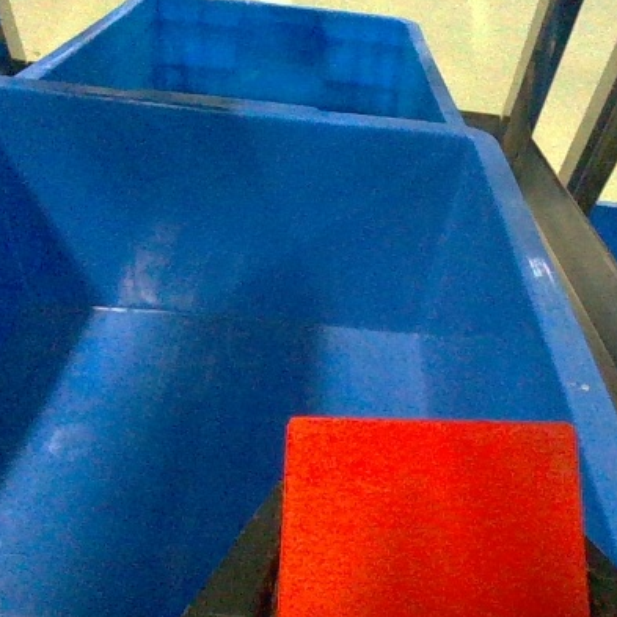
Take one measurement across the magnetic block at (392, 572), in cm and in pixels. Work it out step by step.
Physical span ~ 3.6 cm
Edge pixels: (278, 572), (586, 572)
Span in pixels = 586 - 278 = 308 px
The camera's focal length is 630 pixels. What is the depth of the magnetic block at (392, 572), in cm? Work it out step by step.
Depth = focal length * physical span / span in pixels = 630 * 3.6 / 308 = 7.4 cm
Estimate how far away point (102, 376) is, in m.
0.446
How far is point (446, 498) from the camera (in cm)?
7.5
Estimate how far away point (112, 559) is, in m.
0.345
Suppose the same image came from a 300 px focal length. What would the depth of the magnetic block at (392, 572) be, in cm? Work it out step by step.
Depth = focal length * physical span / span in pixels = 300 * 3.6 / 308 = 3.5 cm
